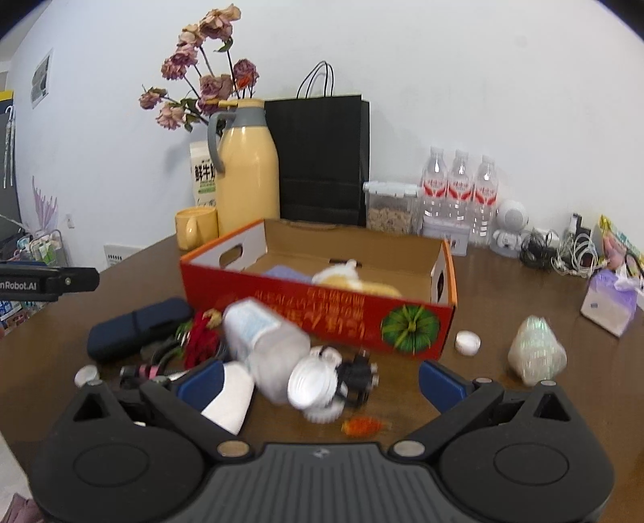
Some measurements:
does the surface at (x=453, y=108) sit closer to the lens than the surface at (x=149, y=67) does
Yes

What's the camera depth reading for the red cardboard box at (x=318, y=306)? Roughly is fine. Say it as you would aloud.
Thirty centimetres

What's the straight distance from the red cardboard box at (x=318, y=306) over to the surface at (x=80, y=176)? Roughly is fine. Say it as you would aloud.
One hundred fifty-four centimetres

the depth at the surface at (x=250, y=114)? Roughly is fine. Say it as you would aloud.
Fifty-one centimetres

